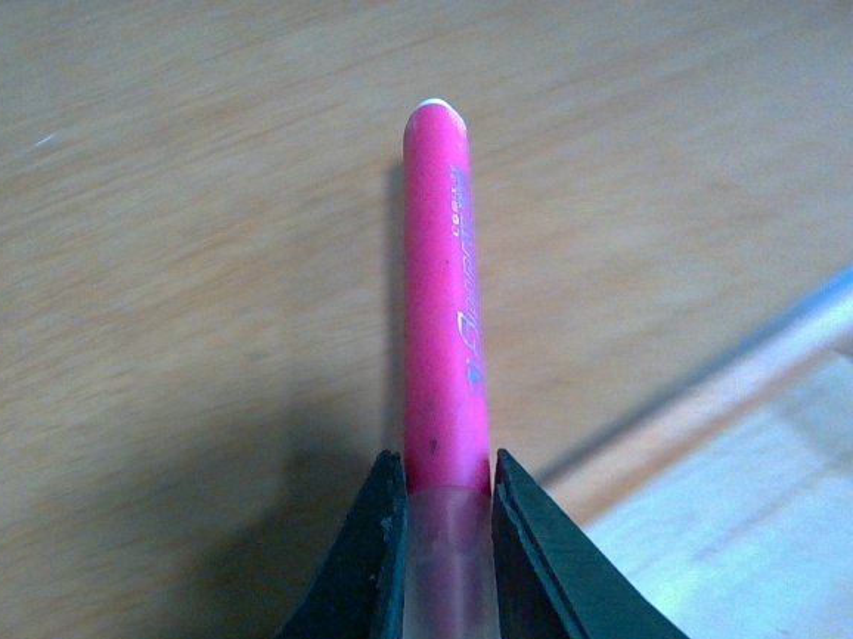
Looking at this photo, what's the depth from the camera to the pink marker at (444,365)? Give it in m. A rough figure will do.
Close to 0.11 meters.
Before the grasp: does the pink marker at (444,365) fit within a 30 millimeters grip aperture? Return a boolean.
true
